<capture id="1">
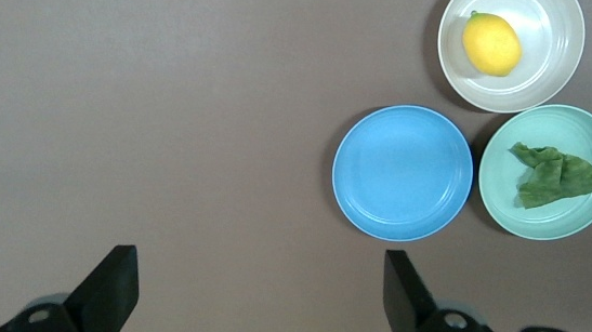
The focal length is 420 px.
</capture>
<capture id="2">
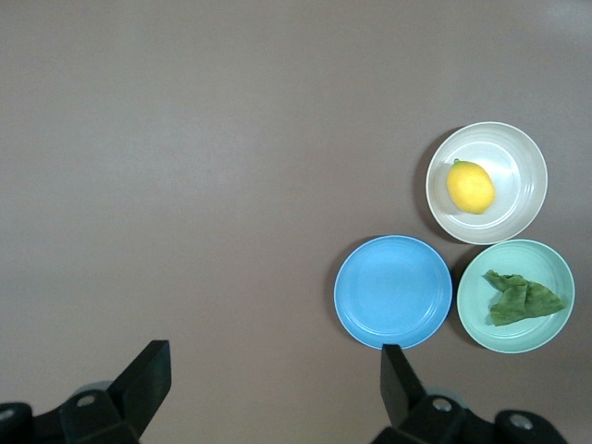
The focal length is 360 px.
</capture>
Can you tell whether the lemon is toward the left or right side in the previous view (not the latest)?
Right.
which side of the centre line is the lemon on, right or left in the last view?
Right.
